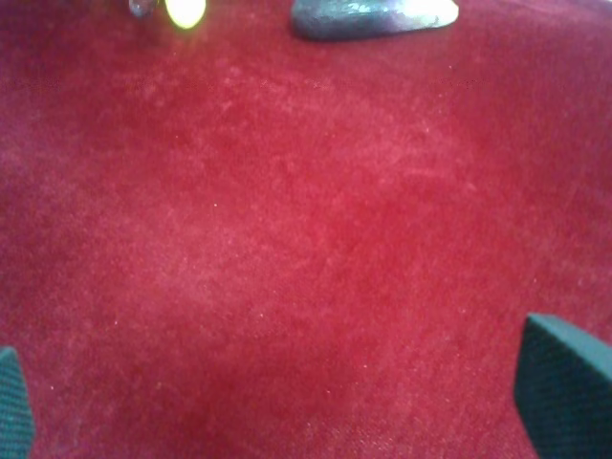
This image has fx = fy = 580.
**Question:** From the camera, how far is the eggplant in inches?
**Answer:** 21.2 in

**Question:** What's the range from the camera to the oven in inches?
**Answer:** This image doesn't seem to have an oven in it.

